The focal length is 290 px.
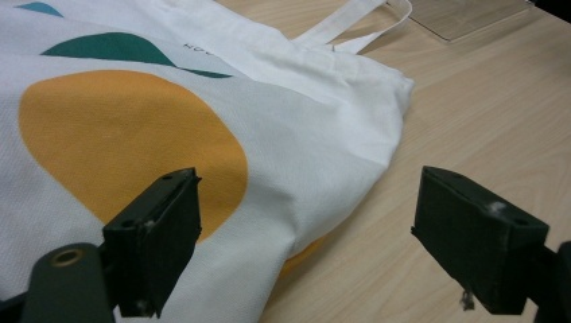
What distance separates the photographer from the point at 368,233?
0.194 m

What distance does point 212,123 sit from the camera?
0.145 meters

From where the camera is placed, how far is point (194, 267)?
0.136m

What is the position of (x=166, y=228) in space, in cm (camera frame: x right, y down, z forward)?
(-3.0, 1.6, 7.2)

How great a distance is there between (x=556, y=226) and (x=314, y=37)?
28.3 cm

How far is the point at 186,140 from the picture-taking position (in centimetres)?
14.0

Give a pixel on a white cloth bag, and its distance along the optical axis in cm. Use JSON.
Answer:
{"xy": [202, 135], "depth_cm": 14.3}

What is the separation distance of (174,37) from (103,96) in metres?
0.196

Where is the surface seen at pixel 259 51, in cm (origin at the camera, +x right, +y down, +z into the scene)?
(-2.7, -11.2, 29.6)

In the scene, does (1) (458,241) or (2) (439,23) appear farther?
(2) (439,23)

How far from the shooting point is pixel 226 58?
0.930ft

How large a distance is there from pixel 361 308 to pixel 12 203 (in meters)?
0.171

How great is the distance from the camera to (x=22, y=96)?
4.56 inches

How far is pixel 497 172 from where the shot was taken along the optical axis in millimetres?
247

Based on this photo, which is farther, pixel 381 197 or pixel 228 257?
pixel 381 197

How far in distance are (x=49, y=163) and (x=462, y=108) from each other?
0.332 m

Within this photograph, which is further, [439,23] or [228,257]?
[439,23]

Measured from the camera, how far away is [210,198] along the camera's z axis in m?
0.140
